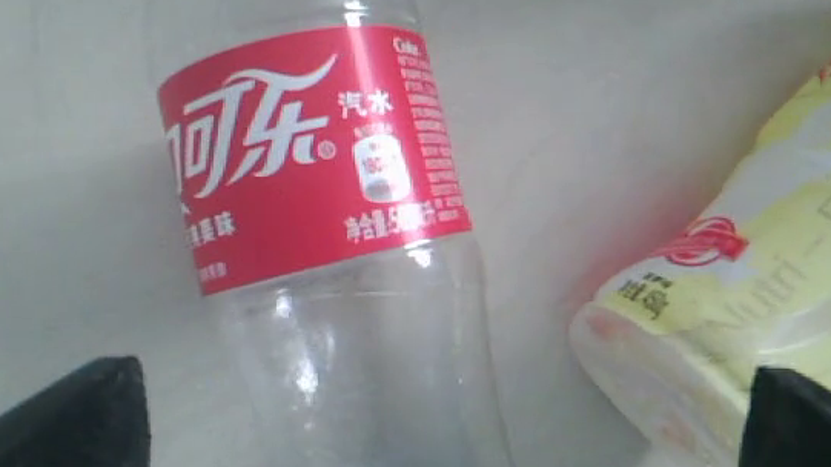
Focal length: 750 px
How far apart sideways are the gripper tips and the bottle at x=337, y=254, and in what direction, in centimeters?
About 2.4 cm left.
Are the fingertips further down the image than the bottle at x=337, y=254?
Yes.
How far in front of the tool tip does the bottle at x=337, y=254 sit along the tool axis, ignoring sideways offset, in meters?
0.035 m along the approach axis.
